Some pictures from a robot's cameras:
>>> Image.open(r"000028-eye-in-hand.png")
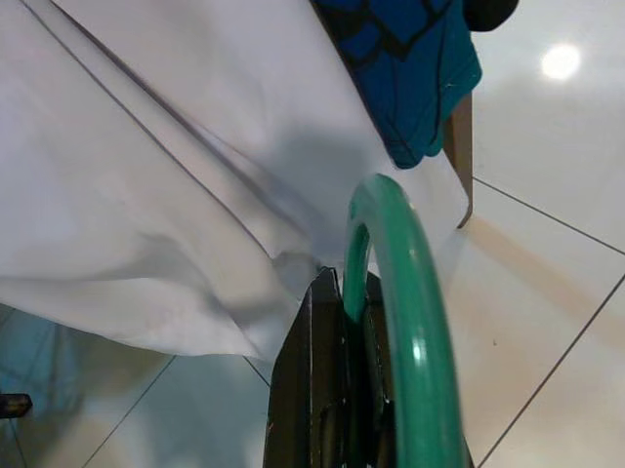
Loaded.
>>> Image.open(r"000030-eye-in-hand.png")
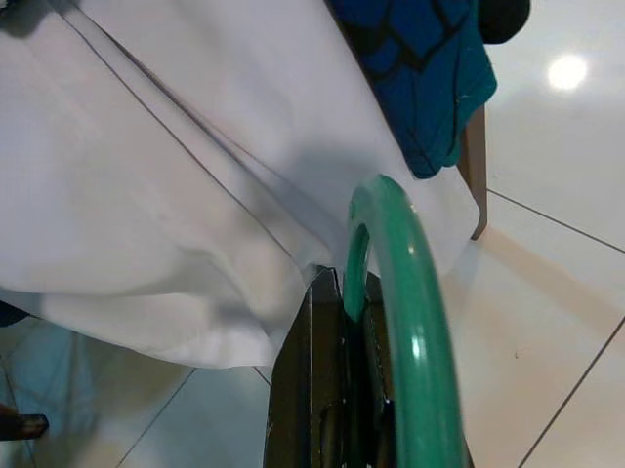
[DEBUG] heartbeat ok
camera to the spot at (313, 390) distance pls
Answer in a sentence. The camera's distance to the spot at (313, 390) comes out to 6.7 cm.
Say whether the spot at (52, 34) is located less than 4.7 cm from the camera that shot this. No.
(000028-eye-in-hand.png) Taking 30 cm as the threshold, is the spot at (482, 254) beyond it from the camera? Yes.
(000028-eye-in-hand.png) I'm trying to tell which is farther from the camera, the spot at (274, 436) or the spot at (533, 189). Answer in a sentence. Out of the spot at (274, 436) and the spot at (533, 189), the one further from the camera is the spot at (533, 189).
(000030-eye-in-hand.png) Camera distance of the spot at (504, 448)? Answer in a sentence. Measured from the camera, the spot at (504, 448) is 59.9 cm away.
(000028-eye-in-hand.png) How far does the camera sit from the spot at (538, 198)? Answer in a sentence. In camera coordinates, the spot at (538, 198) has a depth of 70.8 cm.
